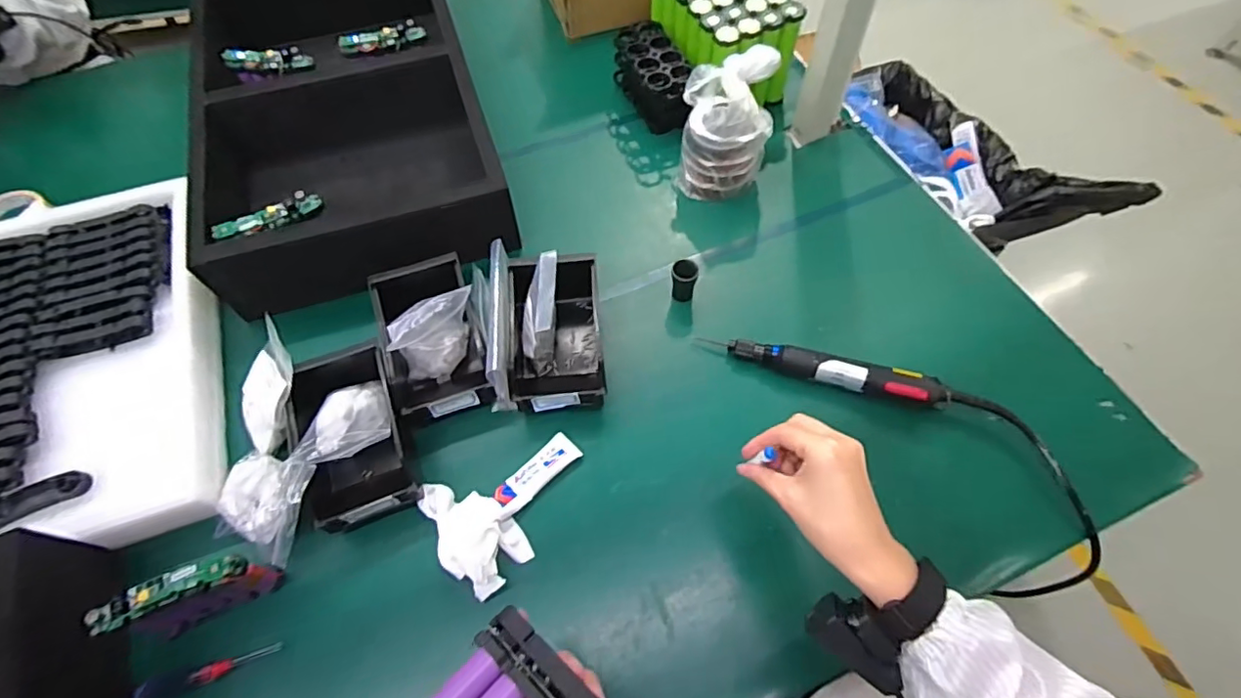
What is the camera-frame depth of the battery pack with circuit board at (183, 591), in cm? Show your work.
Edges: (90, 636), (256, 563)
Actual size across the view ≈ 16.5 cm
Size in the image = √((256 − 90)² + (636 − 563)²) = 181 px
Focal length ≈ 570 px
Distance = focal length × actual size ÷ size in the image = 570 × 16.5 ÷ 181 = 52.0 cm
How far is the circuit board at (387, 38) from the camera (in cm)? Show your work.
Edges: (339, 49), (425, 29)
Actual size across the view ≈ 12.8 cm
Size in the image = √((425 − 339)² + (49 − 29)²) = 88 px
Distance = focal length × actual size ÷ size in the image = 570 × 12.8 ÷ 88 = 82.9 cm
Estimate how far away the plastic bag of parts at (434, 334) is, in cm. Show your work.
Edges: (440, 294), (440, 383)
Actual size across the view ≈ 10.0 cm
Size in the image = 383 − 294 = 89 px
Distance = focal length × actual size ÷ size in the image = 570 × 10.0 ÷ 89 = 64.0 cm
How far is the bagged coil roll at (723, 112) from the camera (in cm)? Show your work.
Edges: (735, 53), (718, 199)
Actual size across the view ≈ 19.6 cm
Size in the image = √((735 − 718)² + (199 − 53)²) = 147 px
Distance = focal length × actual size ÷ size in the image = 570 × 19.6 ÷ 147 = 76.0 cm
